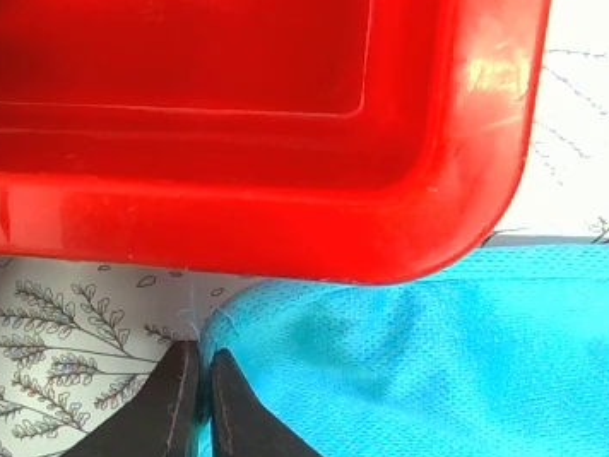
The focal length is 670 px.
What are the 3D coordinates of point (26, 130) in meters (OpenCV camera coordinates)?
(-0.071, -0.025, 0.166)

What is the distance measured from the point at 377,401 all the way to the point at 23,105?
0.400 ft

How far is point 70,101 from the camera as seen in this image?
0.559 feet

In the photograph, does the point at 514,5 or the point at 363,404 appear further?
the point at 363,404

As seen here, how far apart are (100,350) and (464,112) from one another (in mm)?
136

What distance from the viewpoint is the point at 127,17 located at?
16.6cm

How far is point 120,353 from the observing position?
19.0 cm

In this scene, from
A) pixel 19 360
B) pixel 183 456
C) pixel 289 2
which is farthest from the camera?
pixel 19 360

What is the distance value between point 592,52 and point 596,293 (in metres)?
0.06

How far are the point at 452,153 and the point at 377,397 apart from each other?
0.327 feet

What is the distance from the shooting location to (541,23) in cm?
9.2

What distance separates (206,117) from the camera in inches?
6.65

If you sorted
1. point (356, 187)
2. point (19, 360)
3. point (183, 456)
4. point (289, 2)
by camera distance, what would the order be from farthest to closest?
point (19, 360), point (289, 2), point (356, 187), point (183, 456)

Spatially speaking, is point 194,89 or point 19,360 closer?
point 194,89

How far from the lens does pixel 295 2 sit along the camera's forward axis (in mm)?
164

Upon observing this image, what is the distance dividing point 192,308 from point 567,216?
0.10 m

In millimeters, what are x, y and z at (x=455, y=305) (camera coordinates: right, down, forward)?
(38, 20, 175)

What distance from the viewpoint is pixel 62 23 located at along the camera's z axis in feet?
0.55

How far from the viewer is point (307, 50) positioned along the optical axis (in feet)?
0.55

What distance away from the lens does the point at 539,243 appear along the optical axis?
17.6cm

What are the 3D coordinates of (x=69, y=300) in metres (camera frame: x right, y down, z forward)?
(-0.068, 0.021, 0.187)

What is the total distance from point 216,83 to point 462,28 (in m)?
0.09

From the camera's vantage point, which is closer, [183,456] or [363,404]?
[183,456]
